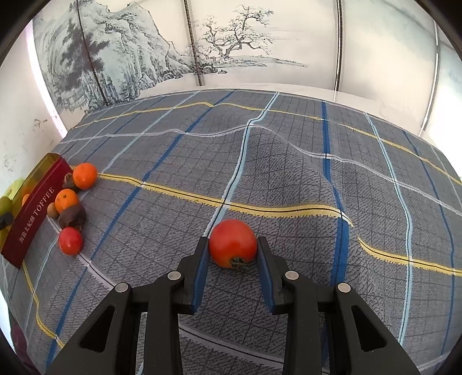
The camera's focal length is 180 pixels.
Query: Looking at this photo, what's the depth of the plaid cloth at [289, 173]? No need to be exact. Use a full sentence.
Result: Looking through the camera, the plaid cloth at [289, 173] is about 148 mm away.
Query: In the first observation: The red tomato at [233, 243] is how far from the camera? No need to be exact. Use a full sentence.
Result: The depth of the red tomato at [233, 243] is 102 mm.
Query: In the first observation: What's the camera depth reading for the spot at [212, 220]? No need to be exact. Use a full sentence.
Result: The spot at [212, 220] is at a depth of 149 mm.
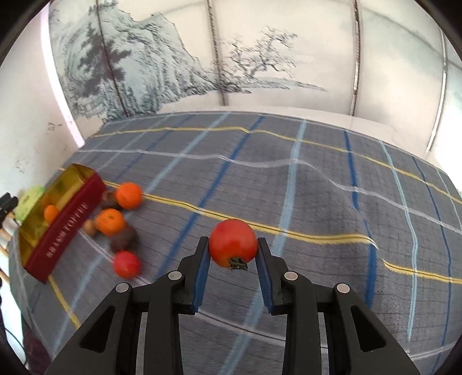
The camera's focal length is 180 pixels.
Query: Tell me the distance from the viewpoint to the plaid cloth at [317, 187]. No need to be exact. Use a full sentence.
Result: The camera is separated from the plaid cloth at [317, 187] by 201 mm.
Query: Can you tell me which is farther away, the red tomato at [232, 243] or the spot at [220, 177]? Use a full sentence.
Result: Measured from the camera, the farther of the red tomato at [232, 243] and the spot at [220, 177] is the spot at [220, 177].
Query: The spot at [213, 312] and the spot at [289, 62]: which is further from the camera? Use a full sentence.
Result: Of the spot at [213, 312] and the spot at [289, 62], the more remote from the camera is the spot at [289, 62].
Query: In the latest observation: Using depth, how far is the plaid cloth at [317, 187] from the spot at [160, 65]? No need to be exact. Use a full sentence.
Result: The plaid cloth at [317, 187] and the spot at [160, 65] are 719 mm apart.
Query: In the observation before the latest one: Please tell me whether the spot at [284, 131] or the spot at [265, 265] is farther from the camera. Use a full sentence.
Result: For the spot at [284, 131] versus the spot at [265, 265], the deeper object is the spot at [284, 131].
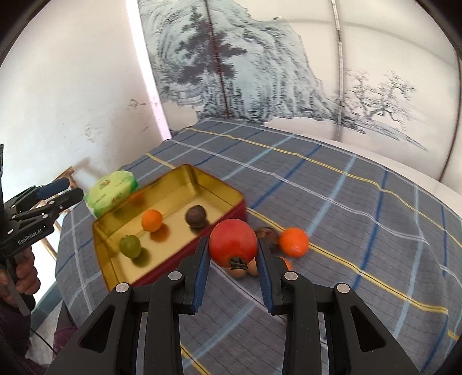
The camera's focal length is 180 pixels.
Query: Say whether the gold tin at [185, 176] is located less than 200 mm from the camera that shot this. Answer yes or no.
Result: No.
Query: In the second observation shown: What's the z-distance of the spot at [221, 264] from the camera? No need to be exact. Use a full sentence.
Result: The spot at [221, 264] sits 105 mm from the camera.
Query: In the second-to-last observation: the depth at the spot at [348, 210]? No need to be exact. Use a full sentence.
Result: The camera sees the spot at [348, 210] at a depth of 161 mm.
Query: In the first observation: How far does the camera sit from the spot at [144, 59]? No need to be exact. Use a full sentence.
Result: From where the picture was taken, the spot at [144, 59] is about 480 mm away.
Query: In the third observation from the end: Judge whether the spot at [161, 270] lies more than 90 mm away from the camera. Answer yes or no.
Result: Yes.
